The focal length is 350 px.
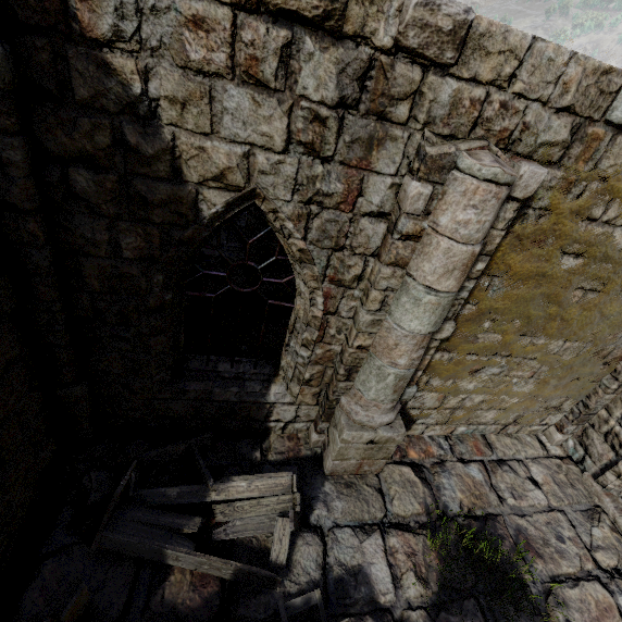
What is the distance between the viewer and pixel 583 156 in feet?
11.7

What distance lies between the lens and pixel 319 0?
8.23 ft

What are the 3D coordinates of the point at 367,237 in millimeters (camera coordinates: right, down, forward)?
(642, -838, 3900)

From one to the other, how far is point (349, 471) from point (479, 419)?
288 cm

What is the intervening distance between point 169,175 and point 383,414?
13.6 feet

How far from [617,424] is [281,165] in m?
7.69

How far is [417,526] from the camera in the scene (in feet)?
17.9

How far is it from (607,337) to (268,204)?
593cm

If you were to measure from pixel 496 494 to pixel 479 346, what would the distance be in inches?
115

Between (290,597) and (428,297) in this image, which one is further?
(290,597)

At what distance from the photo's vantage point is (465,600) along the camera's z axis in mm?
4844

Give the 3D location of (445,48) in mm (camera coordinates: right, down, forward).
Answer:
(1124, -2194, 2785)

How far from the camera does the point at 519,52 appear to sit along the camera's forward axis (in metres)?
2.90

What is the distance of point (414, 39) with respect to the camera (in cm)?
273

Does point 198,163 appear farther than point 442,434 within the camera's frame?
No

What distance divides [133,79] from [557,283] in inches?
212

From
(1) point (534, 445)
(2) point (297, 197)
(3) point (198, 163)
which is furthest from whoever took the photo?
(1) point (534, 445)

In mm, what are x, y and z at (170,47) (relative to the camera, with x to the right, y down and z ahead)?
(-1082, -2037, 2643)

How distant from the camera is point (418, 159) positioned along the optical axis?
328cm

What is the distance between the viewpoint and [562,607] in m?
4.95

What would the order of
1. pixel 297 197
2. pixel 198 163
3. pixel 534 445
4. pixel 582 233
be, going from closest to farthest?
pixel 198 163, pixel 297 197, pixel 582 233, pixel 534 445

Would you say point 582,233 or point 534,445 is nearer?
point 582,233

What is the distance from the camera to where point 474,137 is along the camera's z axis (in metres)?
3.32
